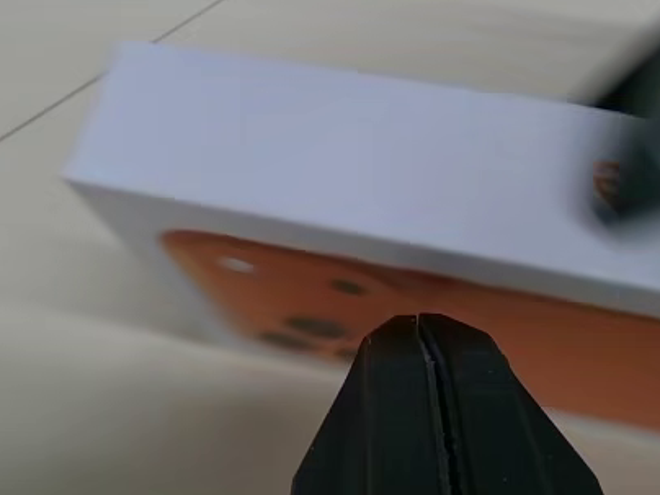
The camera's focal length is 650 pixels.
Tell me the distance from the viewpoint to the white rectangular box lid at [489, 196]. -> 9.6 cm.
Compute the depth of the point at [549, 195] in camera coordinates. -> 9.5 cm.
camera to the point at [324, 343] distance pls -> 15.1 cm.
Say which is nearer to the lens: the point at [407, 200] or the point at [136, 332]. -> The point at [407, 200].
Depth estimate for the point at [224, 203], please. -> 10.3 cm.
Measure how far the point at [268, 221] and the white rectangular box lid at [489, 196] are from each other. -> 3.4 cm.
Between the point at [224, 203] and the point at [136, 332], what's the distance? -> 8.8 cm.
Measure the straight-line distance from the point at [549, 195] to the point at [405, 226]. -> 2.2 cm.
